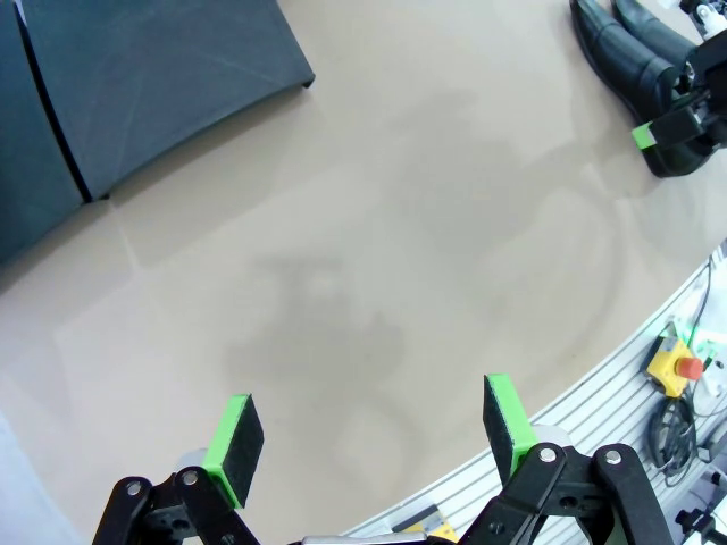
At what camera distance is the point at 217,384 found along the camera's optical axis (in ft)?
1.16

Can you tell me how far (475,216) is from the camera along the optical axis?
1.296ft

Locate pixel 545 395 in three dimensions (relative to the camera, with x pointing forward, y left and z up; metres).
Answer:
(0.405, -0.195, -0.126)

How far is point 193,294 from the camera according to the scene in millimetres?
353

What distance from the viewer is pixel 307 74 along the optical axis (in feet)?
1.01

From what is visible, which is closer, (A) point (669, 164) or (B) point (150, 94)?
(B) point (150, 94)

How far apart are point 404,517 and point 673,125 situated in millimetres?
582

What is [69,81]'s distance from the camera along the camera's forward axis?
0.833 ft

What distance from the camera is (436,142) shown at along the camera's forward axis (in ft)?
1.28

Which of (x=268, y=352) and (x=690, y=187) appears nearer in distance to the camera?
(x=268, y=352)

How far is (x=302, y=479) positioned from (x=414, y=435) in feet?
0.39

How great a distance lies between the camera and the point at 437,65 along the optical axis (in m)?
0.39

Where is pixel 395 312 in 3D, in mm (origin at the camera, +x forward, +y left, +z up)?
(381, -29, -32)

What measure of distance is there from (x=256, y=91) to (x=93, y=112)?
0.14 m

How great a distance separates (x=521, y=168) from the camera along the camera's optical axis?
0.41m

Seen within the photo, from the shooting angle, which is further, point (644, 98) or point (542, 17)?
point (542, 17)

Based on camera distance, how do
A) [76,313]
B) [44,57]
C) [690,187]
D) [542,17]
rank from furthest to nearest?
[690,187] > [542,17] > [76,313] > [44,57]

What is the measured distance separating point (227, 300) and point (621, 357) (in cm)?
59.7

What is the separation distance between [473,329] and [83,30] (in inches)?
18.08

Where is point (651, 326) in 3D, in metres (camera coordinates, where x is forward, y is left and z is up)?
(0.589, -0.494, -0.082)

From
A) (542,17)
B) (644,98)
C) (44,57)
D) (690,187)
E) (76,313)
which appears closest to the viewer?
(44,57)

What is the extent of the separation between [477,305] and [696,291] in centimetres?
55.4

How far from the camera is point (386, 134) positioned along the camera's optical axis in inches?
15.06
